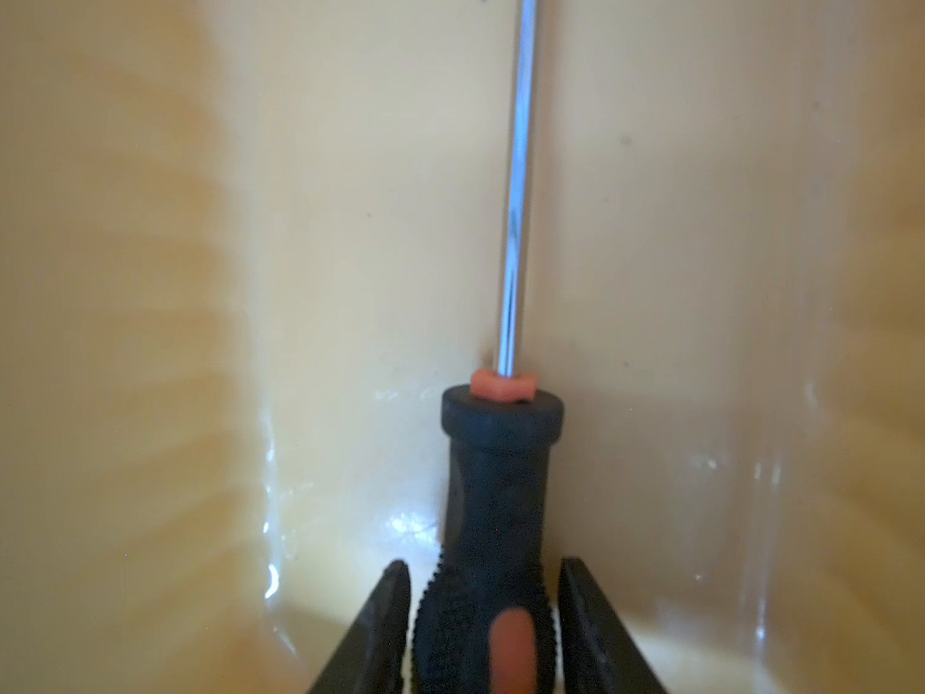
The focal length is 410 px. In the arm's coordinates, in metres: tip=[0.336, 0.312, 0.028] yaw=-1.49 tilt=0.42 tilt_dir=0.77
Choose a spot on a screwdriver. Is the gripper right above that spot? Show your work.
Screwdriver: at (502, 421)
Where the gripper would land: (482, 576)
Offset right in the image ≈ 0.006 m
Offset up in the image ≈ 0.037 m
Image right, in the arm's axes = (cos(yaw), sin(yaw)) = (cos(-1.49), sin(-1.49)) = (0.081, -0.997)
Image up, in the arm's axes = (-sin(yaw), cos(yaw)) = (0.997, 0.081)
Move = offset right × image right + offset up × image up = 0.006 × (0.081, -0.997) + 0.037 × (0.997, 0.081) = (0.037, -0.003) m
Target = tip + move = (0.336, 0.312) + (0.037, -0.003) = (0.373, 0.309) m
Length of the move = √(0.037² + (-0.003)²) = 0.037 m
Lined up (within 0.02 m)? 0.037 ≥ 0.02, so no
